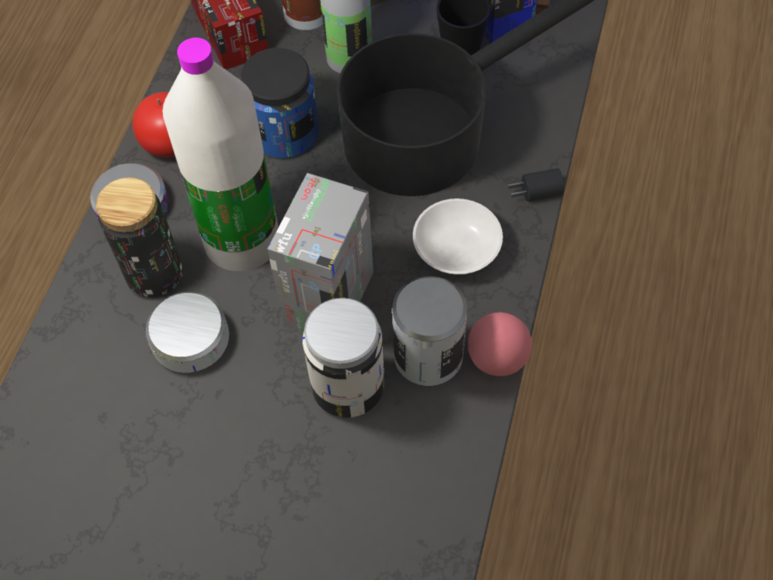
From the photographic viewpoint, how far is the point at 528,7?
133.7 centimetres

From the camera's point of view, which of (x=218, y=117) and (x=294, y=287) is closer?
(x=218, y=117)

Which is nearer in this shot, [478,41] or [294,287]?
[294,287]

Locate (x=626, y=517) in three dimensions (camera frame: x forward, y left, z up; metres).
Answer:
(1.989, -0.446, -0.424)

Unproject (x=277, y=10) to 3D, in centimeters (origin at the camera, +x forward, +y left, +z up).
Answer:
(141.1, 14.4, 36.9)

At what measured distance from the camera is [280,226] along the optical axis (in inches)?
41.26

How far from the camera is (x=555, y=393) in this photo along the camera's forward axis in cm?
211.9

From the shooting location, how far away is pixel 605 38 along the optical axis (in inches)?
101.89

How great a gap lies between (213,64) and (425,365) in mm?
362

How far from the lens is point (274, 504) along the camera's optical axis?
1.07m

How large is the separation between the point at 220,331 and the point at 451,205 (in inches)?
11.78

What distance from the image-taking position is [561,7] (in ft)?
4.08

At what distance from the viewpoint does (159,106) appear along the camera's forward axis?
1239 mm

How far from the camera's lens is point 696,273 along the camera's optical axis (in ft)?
7.38

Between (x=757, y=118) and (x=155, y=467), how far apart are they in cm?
183.8

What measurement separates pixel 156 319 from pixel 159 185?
0.577 feet

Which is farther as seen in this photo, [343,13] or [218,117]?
[343,13]

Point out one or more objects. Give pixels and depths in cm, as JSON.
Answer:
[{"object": "ball", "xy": [500, 343], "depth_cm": 108.4}]
